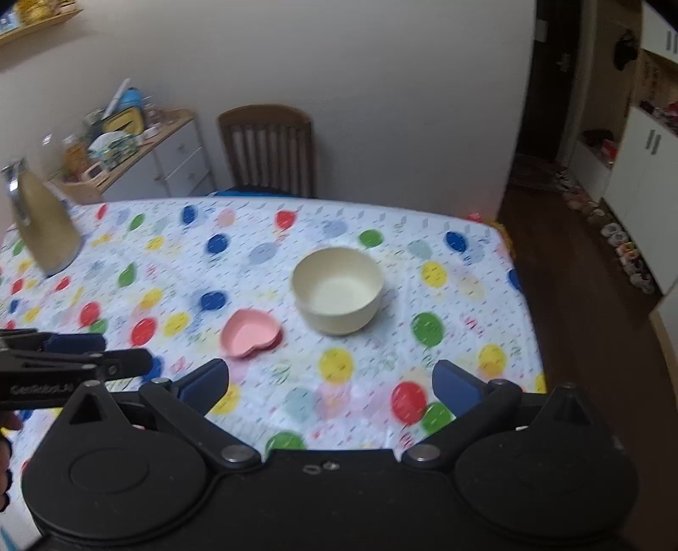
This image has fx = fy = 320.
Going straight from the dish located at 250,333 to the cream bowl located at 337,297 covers twelve centimetres.
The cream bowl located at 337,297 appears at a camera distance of forty-two centimetres.
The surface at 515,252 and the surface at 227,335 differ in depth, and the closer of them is the surface at 227,335.
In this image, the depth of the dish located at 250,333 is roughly thirty-eight centimetres.
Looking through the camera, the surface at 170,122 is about one hundred one centimetres away.
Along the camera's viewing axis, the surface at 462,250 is forty-seven centimetres out.
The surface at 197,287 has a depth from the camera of forty-four centimetres.
